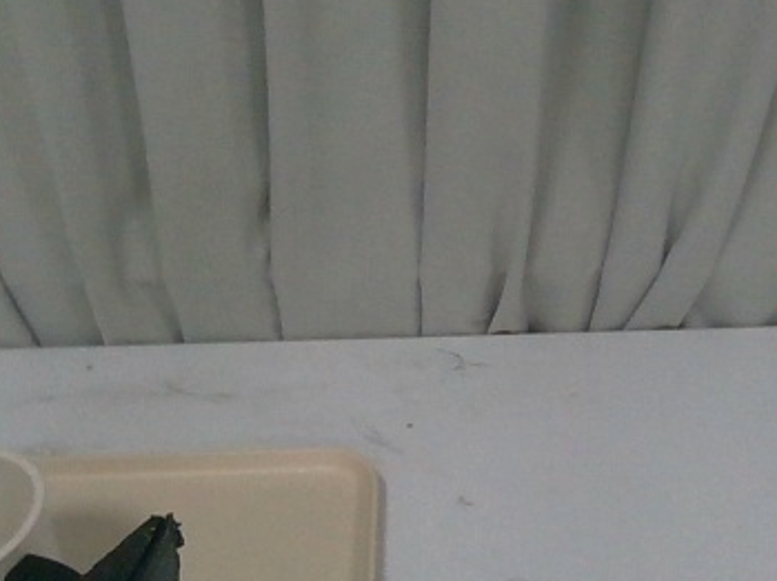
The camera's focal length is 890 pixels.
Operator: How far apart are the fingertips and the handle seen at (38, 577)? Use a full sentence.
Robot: From the fingertips, the distance to the handle seen at (38, 577) comes to 29.6cm.
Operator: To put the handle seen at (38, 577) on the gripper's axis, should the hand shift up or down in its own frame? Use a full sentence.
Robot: For pointing at the handle seen at (38, 577), the required vertical shift in the gripper's frame is down.
